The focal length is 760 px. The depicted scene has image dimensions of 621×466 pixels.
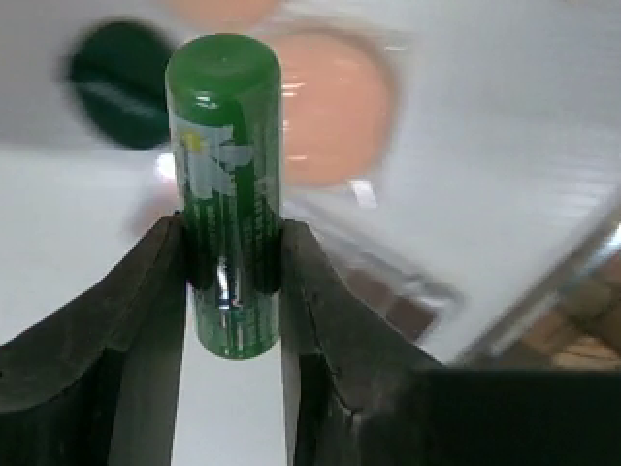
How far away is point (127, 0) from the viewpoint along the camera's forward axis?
0.911 feet

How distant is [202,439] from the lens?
38.6 centimetres

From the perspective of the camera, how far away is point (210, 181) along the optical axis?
126 mm

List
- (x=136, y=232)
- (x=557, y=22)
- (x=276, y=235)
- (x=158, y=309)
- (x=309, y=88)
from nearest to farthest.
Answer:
(x=158, y=309) < (x=276, y=235) < (x=557, y=22) < (x=309, y=88) < (x=136, y=232)

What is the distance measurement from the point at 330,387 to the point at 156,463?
56 mm

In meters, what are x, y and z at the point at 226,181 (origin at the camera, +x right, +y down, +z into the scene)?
(-0.014, -0.009, 0.126)

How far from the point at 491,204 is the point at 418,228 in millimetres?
30

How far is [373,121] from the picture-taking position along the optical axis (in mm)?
280

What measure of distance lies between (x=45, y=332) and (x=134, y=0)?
215 millimetres

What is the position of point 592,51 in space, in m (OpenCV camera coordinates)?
(0.094, -0.061, 0.254)

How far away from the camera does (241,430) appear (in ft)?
1.235

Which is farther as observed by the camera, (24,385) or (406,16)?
(406,16)

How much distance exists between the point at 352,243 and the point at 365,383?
0.774 feet

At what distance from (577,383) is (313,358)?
0.164ft

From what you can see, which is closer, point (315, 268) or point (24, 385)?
point (24, 385)

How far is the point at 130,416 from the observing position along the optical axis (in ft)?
0.313

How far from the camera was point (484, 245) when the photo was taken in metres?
0.299

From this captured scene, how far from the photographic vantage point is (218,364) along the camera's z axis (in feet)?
1.178

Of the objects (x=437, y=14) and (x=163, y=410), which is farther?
(x=437, y=14)

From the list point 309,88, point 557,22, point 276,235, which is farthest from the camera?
point 309,88

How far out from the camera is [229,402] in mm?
370

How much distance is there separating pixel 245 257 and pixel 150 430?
0.038 m

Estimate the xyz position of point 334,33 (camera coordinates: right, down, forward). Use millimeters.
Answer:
(9, -71, 268)
